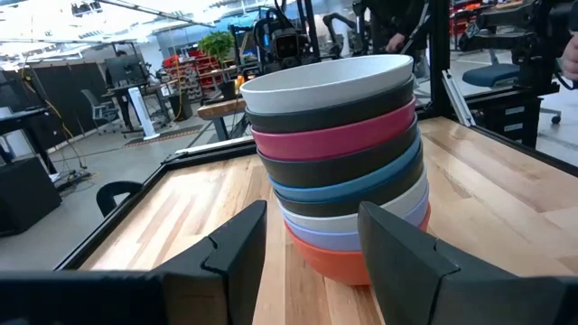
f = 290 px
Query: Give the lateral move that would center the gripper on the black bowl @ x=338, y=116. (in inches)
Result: For the black bowl @ x=338, y=116: 0.9 inches to the right.
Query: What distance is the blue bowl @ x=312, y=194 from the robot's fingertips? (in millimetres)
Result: 129 millimetres.
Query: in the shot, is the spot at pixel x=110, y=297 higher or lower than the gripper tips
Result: The spot at pixel x=110, y=297 is lower in the shot.
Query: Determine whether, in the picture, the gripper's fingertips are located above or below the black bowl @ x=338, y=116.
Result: The gripper's fingertips appear below the black bowl @ x=338, y=116 in the picture.
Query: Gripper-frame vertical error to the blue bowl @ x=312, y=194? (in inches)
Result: The up/down move of the end effector in its own frame that lines it up with the blue bowl @ x=312, y=194 is 1.9 inches down.
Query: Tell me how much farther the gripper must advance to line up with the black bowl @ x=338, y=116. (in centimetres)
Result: Roughly 10.5 centimetres.
